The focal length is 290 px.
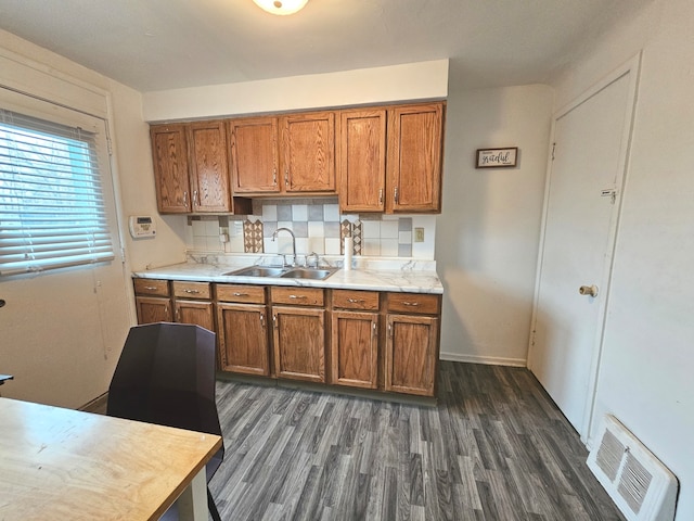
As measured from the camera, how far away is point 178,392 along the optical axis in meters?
1.10

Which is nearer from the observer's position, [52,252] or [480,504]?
[480,504]

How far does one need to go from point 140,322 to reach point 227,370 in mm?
856

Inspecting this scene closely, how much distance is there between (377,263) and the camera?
249 cm

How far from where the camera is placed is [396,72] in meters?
2.00

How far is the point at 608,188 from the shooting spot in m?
1.59

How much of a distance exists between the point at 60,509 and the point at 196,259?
99.5 inches

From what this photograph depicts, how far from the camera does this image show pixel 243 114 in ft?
7.57

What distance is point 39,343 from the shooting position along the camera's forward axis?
69.5 inches

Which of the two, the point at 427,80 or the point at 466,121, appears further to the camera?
the point at 466,121

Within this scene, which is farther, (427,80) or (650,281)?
(427,80)

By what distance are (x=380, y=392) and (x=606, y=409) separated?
129cm

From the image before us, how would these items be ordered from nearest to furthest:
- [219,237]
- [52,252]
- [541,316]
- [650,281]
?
[650,281] → [52,252] → [541,316] → [219,237]

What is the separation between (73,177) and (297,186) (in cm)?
144

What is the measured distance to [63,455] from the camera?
711mm

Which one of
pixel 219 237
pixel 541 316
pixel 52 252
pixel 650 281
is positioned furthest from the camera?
pixel 219 237

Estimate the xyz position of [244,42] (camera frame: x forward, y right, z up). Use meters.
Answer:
(1.72, -0.60, 1.28)

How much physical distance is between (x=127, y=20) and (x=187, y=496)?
84.1 inches

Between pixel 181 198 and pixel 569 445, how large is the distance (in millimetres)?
3278

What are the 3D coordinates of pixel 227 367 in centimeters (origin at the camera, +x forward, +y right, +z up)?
(237, -97, -86)

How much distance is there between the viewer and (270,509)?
1.35m

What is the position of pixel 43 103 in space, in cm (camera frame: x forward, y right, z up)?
(176, -181, 94)

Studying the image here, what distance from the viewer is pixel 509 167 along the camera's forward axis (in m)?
2.42
